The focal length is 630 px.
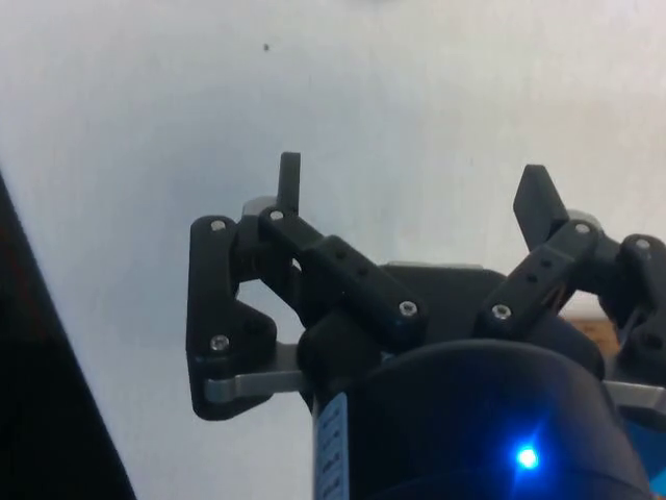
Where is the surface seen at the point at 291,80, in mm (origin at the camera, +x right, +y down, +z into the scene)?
(-23, -97, 341)

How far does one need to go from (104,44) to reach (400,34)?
6.09 inches

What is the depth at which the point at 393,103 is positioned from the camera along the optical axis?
13.64 inches

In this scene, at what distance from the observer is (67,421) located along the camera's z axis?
0.52 m

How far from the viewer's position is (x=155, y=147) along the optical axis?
37.0cm

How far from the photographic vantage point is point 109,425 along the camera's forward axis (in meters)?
0.52

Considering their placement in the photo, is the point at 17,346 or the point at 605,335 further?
the point at 17,346

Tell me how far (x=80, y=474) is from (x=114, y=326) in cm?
18.9

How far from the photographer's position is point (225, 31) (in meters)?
0.33

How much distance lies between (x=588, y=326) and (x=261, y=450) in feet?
0.92

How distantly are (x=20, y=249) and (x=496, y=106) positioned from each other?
1.027 feet

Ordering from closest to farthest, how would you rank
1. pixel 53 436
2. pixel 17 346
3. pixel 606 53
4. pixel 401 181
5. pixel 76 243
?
pixel 606 53 < pixel 401 181 < pixel 76 243 < pixel 17 346 < pixel 53 436

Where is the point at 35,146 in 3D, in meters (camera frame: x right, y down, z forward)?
(-0.175, -0.067, 0.373)

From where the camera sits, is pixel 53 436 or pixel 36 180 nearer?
pixel 36 180

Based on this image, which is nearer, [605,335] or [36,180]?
[36,180]

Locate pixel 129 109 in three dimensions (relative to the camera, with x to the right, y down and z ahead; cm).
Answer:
(-11.5, -8.5, 35.7)

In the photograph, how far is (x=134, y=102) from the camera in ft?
1.16

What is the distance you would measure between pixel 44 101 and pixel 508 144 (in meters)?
0.26

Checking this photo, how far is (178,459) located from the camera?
54.7cm

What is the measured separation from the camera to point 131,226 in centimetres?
40.4

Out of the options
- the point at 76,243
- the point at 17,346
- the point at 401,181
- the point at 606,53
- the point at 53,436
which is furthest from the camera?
the point at 53,436

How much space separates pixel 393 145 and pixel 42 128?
0.20m

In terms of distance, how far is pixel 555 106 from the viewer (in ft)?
1.13
